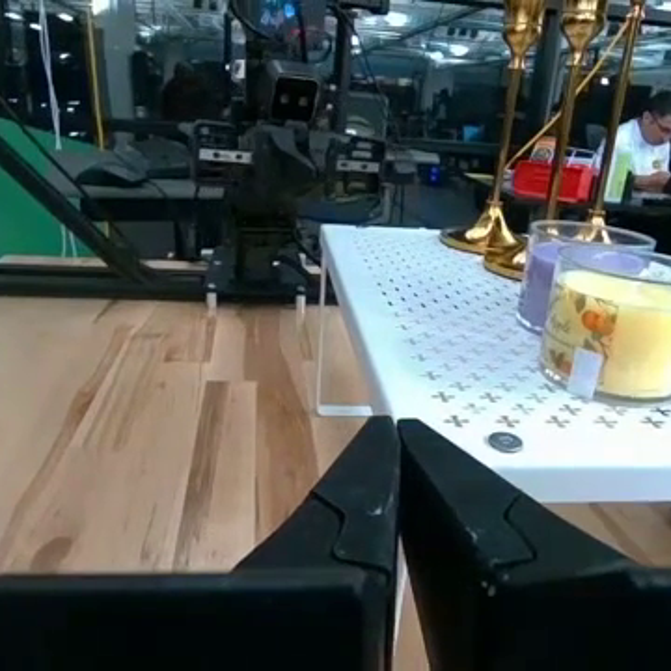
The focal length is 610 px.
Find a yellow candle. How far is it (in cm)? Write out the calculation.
Location: (623, 317)
Edges: (610, 393), (630, 277)
Size in the image = sqrt((630 - 610)^2 + (393 - 277)^2) = 118 px
True size ≈ 3.8 cm
Depth = focal length * true size / size in the image = 610 * 3.8 / 118 = 19.6 cm
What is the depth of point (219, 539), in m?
0.354
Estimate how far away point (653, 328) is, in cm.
18.7
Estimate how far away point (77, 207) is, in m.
0.708
